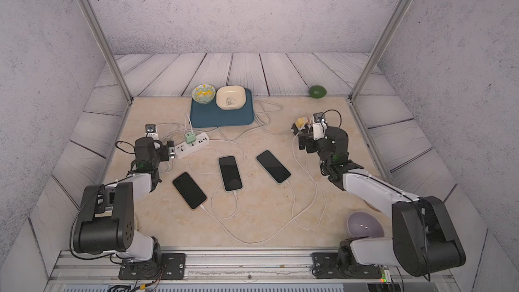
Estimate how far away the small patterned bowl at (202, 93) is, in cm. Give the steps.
Opposite edges: (191, 93), (214, 93)
Actual size ~ 11.9 cm
Size in pixels = 214 - 191 = 23 px
Focal length ~ 240 px
Distance = focal length * actual size / size in pixels = 240 * 11.9 / 23 = 124.2 cm
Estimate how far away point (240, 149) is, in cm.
102.8
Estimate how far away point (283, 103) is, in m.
1.218
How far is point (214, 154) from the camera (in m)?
1.018
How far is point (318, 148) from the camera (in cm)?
78.0
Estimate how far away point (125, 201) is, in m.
0.472
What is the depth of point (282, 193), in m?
0.906
